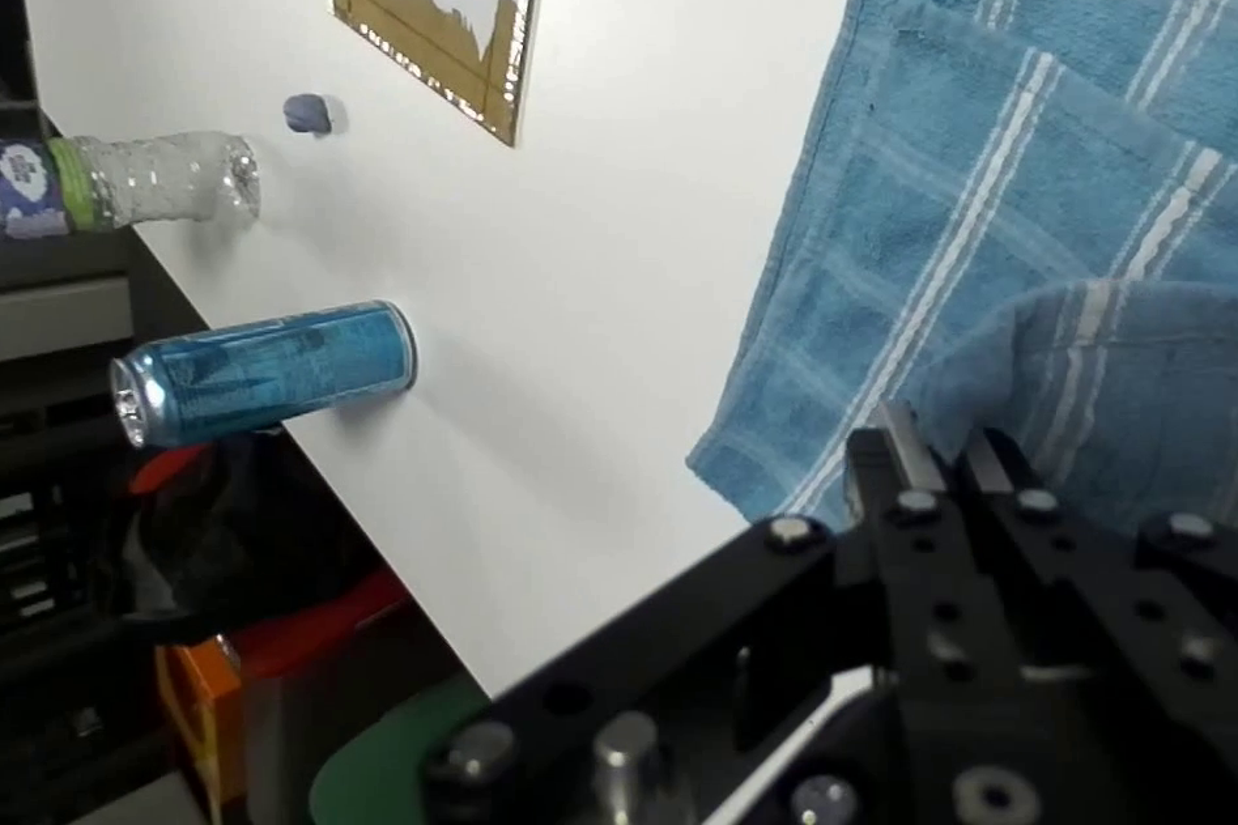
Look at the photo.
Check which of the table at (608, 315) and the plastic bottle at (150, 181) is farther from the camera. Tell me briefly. That's the plastic bottle.
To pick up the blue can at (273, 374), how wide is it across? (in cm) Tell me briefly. Close to 6.6 cm.
